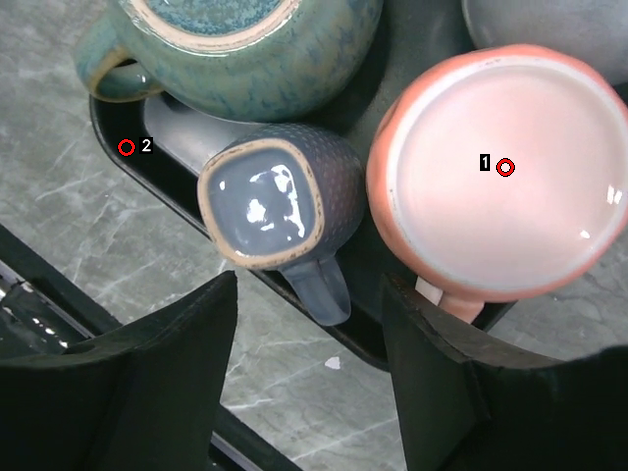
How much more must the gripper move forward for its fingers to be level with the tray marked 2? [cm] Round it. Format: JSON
{"result_cm": 9}

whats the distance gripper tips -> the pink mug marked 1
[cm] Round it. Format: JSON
{"result_cm": 8}

